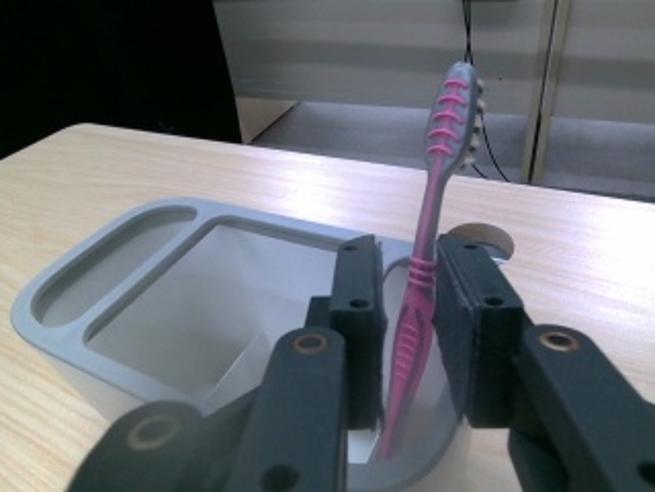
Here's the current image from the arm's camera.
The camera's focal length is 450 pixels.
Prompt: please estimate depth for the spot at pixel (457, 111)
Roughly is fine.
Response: 4 in.

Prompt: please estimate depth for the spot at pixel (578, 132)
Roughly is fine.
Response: 67 in.

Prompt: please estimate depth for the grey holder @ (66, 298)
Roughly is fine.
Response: 7 in.

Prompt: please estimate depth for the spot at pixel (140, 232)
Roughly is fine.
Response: 8 in.

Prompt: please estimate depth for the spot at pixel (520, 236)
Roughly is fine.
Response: 12 in.

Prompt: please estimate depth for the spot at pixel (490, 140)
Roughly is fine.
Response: 60 in.

